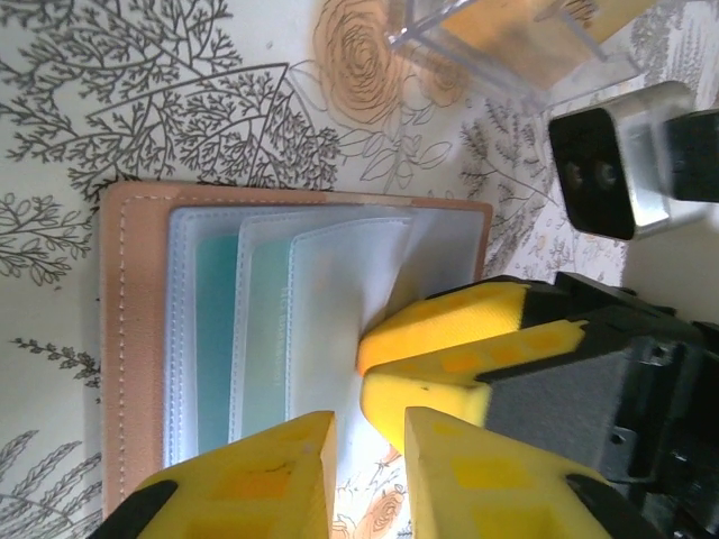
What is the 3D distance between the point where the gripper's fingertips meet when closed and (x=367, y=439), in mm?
94

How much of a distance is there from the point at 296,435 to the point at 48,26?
3.38 inches

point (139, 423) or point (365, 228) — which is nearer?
point (139, 423)

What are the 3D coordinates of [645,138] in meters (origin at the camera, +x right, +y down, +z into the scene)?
(0.077, -0.036, 0.118)

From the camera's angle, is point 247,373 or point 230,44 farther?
point 247,373

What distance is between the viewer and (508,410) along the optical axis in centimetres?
10.5

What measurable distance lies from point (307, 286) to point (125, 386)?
54mm

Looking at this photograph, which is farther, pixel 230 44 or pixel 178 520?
pixel 230 44

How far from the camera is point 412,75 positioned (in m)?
0.147

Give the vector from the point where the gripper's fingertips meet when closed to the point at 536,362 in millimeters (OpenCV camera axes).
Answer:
(41, -12, 15)

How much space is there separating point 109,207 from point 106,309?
0.90 inches

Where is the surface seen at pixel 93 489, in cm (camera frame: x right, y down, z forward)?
(-6.6, 5.3, 10.5)

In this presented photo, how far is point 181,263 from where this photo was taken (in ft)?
0.336

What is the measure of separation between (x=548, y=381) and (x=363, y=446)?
3.90 inches

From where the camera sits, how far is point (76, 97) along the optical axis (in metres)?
0.083

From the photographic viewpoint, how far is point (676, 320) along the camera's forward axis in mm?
119

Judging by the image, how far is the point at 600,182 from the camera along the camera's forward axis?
138 millimetres

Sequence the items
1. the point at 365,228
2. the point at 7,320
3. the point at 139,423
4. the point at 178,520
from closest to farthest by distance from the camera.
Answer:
the point at 178,520 → the point at 7,320 → the point at 139,423 → the point at 365,228

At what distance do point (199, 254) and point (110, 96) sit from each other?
1.49 inches

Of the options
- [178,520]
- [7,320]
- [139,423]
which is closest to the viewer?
[178,520]

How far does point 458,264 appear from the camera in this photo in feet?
0.636

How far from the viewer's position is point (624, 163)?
0.123 meters

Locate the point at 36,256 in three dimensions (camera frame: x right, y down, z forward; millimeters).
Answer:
(-64, -3, 85)

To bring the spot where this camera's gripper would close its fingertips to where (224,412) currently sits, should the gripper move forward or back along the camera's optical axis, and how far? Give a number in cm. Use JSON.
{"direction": "forward", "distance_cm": 2.7}

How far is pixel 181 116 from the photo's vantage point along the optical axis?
0.321 feet

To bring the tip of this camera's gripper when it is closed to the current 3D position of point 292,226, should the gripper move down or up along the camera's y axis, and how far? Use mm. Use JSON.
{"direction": "up", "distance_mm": 47}

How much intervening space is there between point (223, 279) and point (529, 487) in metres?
0.082
